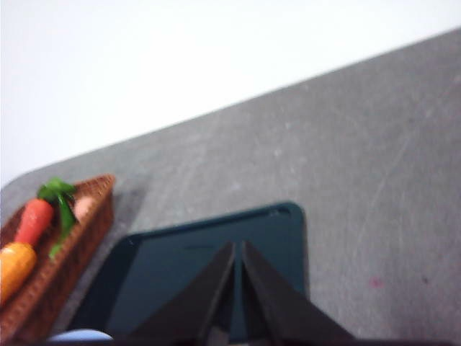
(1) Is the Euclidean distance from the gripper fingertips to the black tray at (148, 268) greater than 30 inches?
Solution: no
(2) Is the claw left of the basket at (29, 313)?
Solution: no
